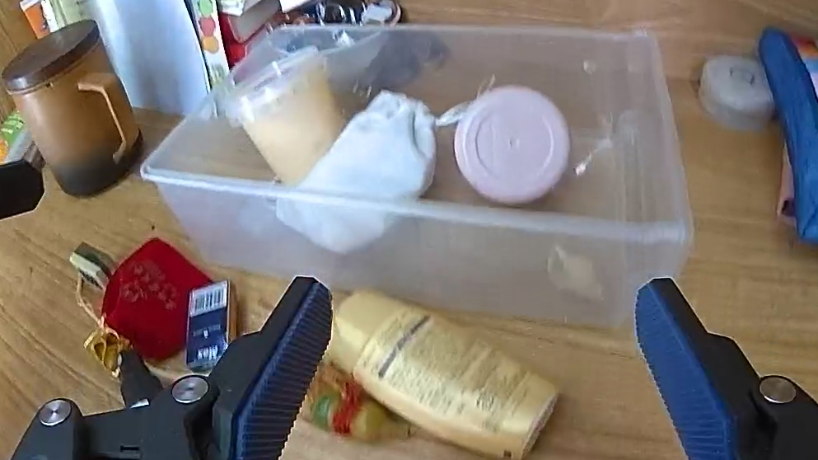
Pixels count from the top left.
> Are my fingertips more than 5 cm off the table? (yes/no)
yes
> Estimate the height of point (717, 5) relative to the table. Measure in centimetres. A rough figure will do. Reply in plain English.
Its height is 7 cm.
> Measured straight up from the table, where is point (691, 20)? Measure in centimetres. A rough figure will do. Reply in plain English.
Its height is 6 cm.
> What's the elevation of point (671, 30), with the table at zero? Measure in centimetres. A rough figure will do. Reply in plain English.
It's 4 cm up.
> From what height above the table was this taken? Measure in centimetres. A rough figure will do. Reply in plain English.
It's 21 cm up.
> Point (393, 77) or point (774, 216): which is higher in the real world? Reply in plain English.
Point (393, 77) is higher.
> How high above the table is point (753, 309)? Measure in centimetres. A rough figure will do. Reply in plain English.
It's 0 cm up.
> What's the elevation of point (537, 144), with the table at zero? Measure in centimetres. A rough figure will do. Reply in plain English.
Its height is 5 cm.
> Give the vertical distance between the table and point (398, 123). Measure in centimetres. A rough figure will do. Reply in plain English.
It's 5 cm up.
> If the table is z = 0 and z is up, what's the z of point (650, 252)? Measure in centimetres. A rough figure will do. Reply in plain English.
It's 7 cm up.
